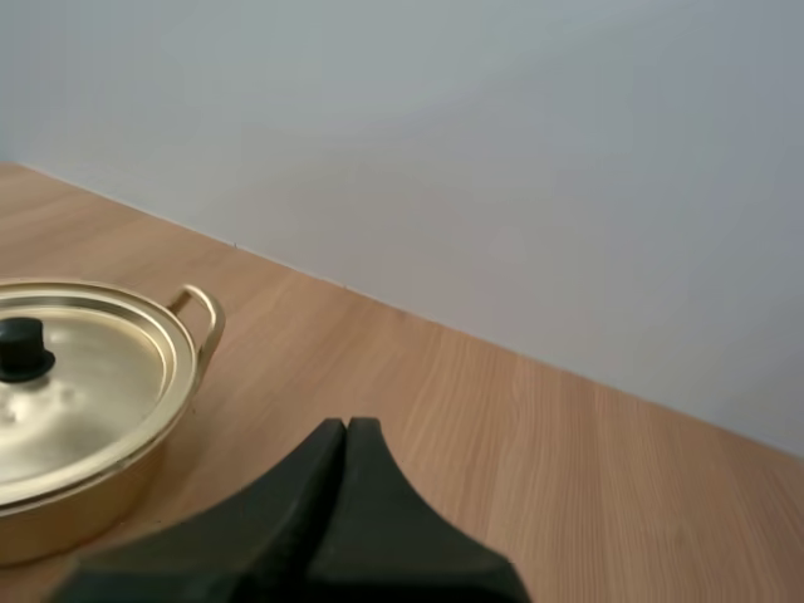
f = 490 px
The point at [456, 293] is 41mm above the work surface.
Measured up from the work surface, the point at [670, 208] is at 189mm.
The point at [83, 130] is 73mm above the work surface.
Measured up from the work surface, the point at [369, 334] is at 0mm.
